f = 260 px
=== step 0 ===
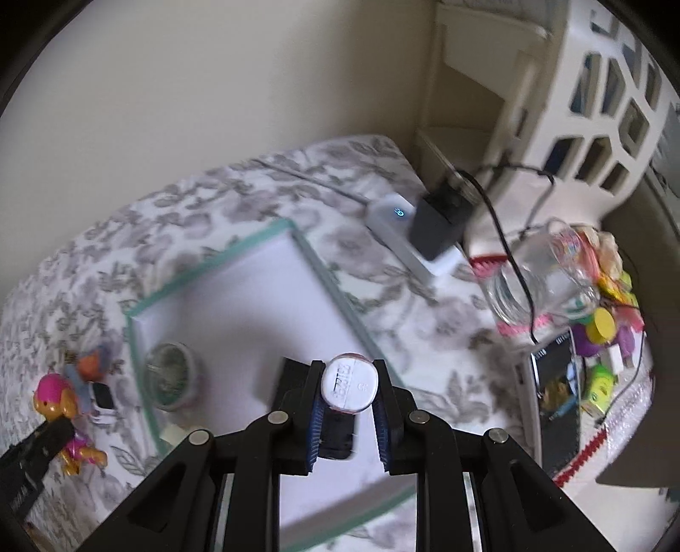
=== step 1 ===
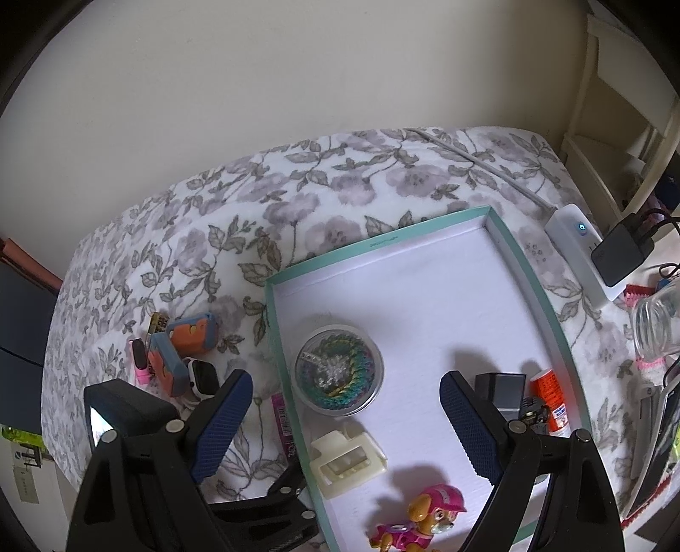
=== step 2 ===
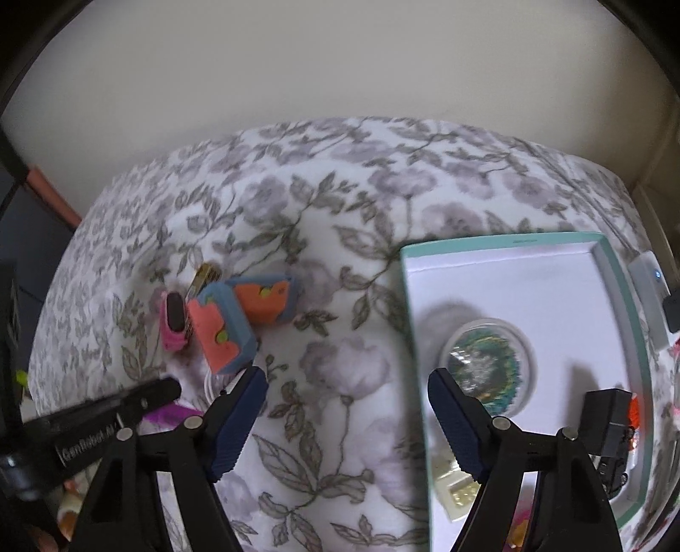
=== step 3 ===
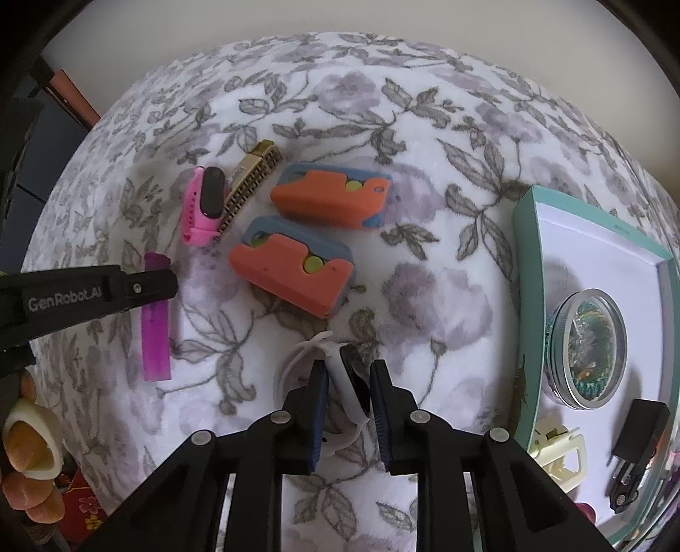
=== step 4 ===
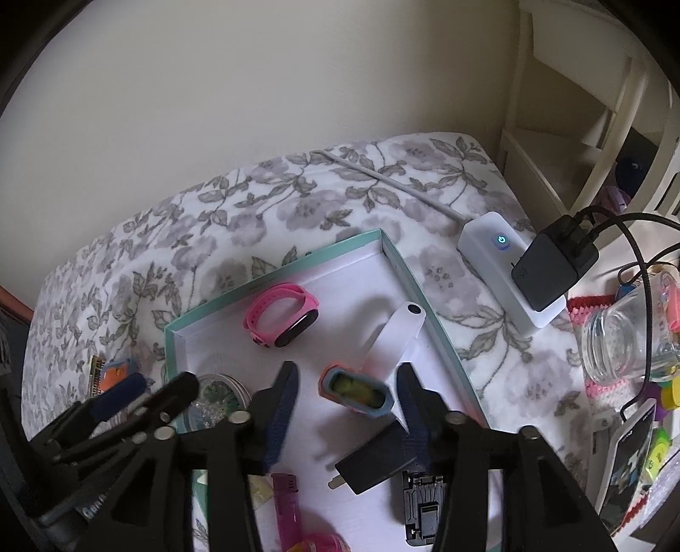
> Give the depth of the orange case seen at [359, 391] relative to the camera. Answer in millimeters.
132
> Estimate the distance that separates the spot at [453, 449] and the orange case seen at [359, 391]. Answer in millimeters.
73
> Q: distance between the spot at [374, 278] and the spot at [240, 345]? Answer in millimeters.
135
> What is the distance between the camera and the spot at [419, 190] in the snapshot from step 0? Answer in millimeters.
342
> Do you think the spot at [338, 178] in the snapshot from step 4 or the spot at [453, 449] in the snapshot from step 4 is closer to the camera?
spot at [453, 449] in the snapshot from step 4
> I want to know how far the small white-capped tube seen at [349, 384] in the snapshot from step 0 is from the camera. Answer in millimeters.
94
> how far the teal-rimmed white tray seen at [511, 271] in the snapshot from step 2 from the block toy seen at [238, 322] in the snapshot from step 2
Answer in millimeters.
220
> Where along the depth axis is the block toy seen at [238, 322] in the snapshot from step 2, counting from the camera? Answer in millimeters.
169
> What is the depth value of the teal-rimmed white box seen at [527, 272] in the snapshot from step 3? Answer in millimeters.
125
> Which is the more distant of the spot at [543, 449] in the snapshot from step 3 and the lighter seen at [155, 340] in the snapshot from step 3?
lighter seen at [155, 340] in the snapshot from step 3
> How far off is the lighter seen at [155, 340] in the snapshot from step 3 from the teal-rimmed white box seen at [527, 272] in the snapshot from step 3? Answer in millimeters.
222
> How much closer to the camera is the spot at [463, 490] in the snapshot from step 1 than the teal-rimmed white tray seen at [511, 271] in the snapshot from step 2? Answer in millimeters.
40
